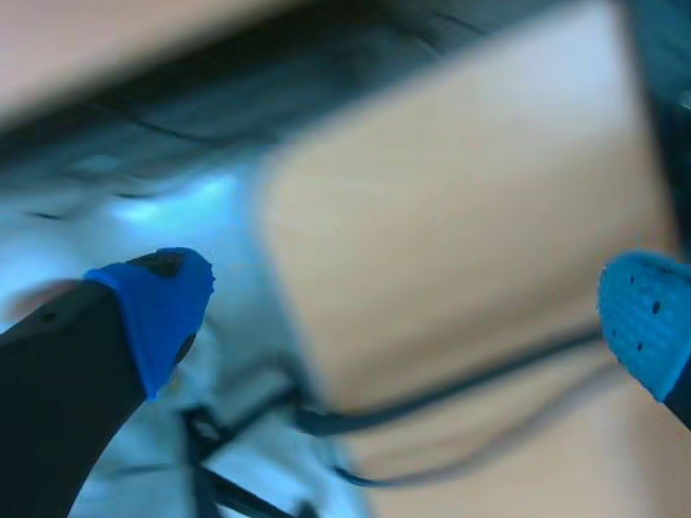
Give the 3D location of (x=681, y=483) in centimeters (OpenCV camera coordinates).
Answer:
(22.0, 14.7, 31.4)

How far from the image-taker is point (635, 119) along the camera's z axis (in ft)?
0.872

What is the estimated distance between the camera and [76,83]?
0.305 meters

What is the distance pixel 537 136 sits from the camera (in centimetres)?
27.4

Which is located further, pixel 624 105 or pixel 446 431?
pixel 446 431

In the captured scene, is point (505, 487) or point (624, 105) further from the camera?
point (505, 487)

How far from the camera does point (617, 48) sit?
0.258 meters

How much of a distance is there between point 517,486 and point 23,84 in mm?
412

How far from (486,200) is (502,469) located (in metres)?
0.183

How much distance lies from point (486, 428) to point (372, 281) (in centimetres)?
12.5

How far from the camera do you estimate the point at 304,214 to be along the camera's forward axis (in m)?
0.300

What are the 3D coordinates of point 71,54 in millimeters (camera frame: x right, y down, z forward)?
(-166, -125, 299)

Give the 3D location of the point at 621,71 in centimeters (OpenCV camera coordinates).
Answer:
(15.1, -10.3, 26.1)

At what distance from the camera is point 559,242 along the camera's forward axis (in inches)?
11.26

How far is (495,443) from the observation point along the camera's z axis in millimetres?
323

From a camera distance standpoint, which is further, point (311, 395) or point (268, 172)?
point (311, 395)

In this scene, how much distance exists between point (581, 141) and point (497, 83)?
0.058m

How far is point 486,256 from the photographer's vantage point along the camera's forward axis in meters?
0.293

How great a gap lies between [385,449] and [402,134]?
8.16 inches

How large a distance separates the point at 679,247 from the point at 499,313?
0.362 ft

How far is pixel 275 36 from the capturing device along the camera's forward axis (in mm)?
291
